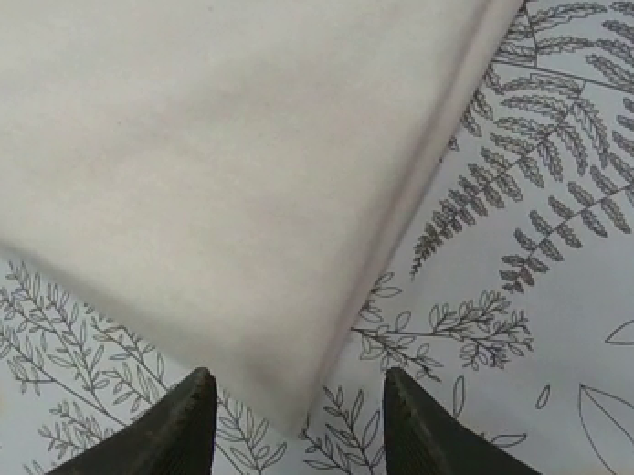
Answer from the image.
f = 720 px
Estimate depth: the surface at (406, 200). Reply in plain English. Answer: 0.171 metres from the camera.
How distant is the surface at (22, 269) from the surface at (406, 200)? Reply in plain English. Answer: Best guess: 0.117 metres.
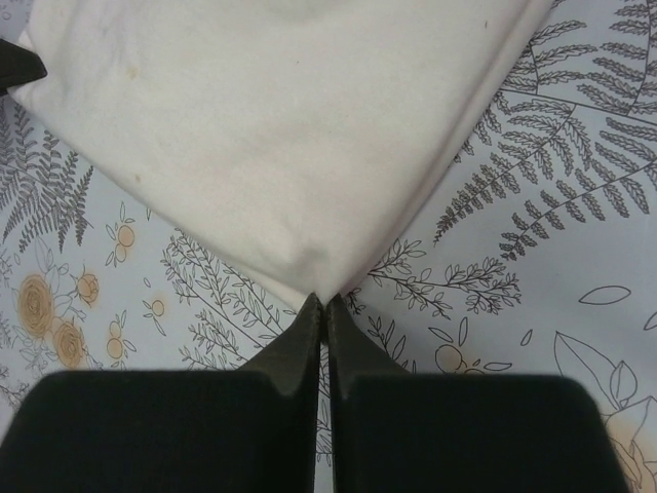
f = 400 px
Estimate depth: the surface at (414, 113). Reply in plain English. Answer: 0.129 metres from the camera.
How distant is the surface at (414, 113) from the surface at (373, 288)? Reply in plain English. Answer: Best guess: 0.061 metres.
